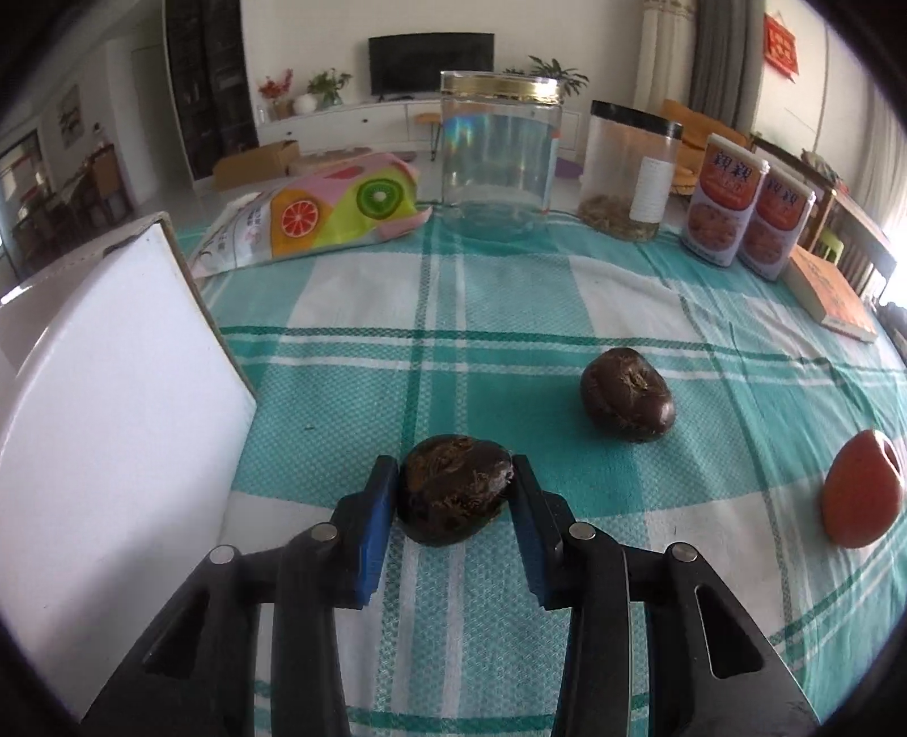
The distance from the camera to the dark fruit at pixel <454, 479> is 0.101 m.
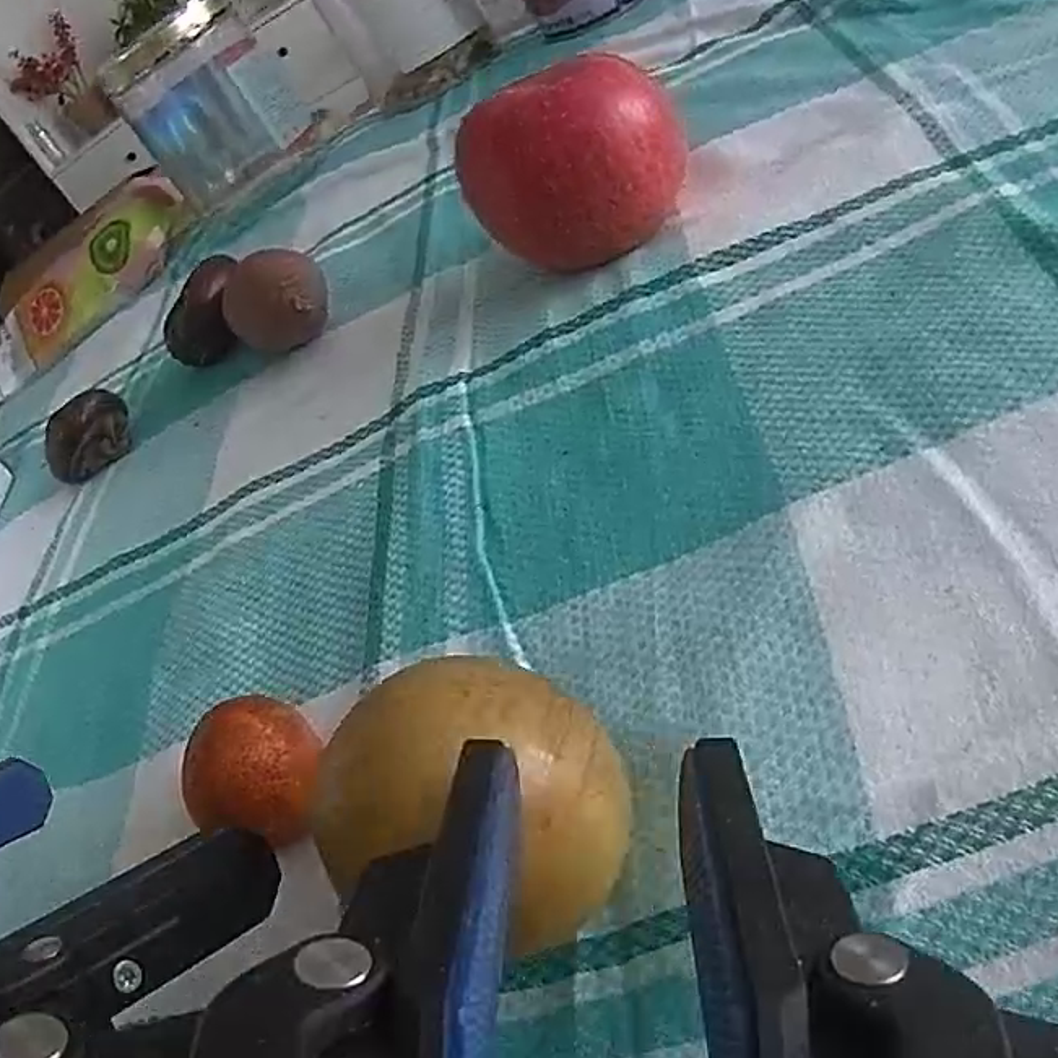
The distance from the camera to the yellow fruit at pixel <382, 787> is 0.129 m.
